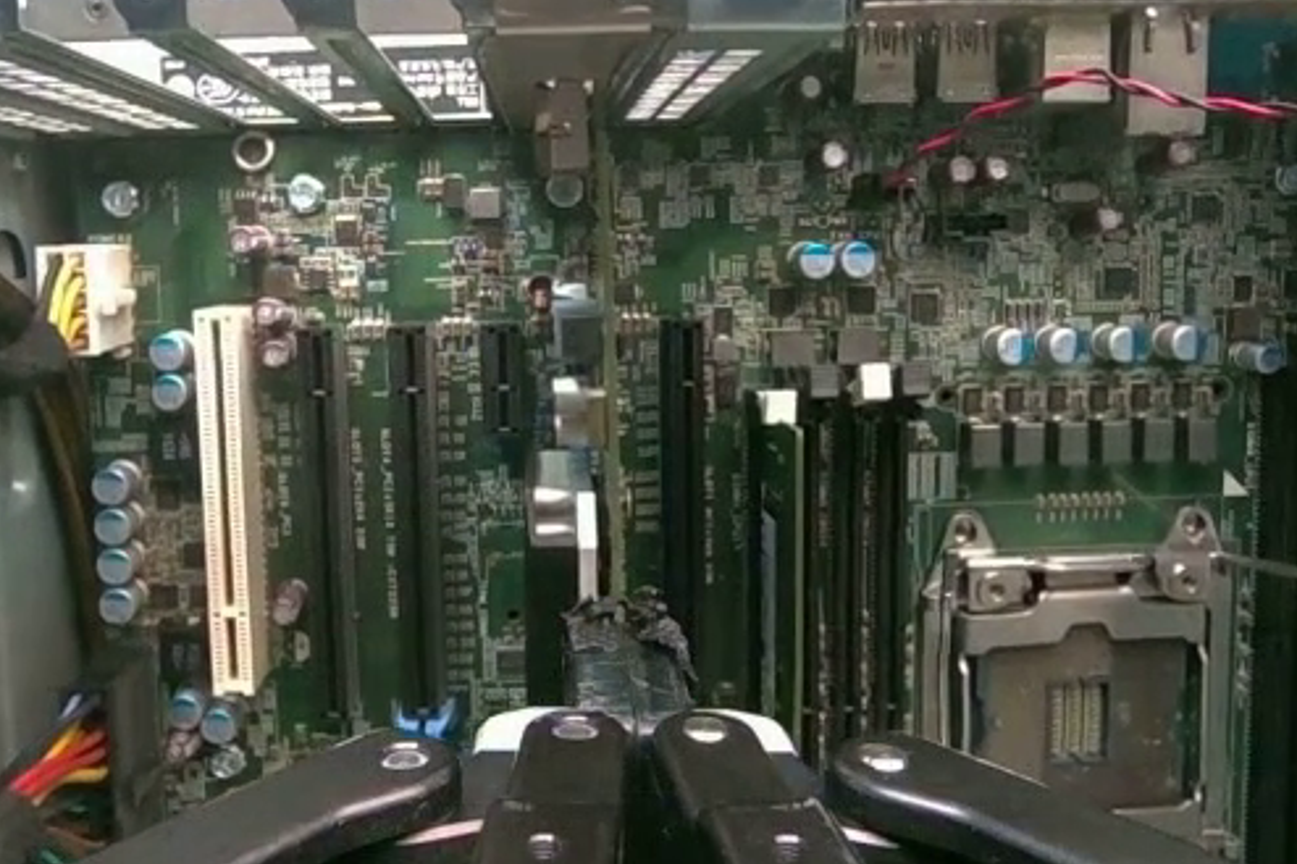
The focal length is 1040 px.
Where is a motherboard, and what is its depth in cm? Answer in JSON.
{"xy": [907, 416], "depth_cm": 23.0}
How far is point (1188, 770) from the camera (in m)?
0.25
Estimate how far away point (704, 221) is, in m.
0.24
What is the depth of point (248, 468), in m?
0.23
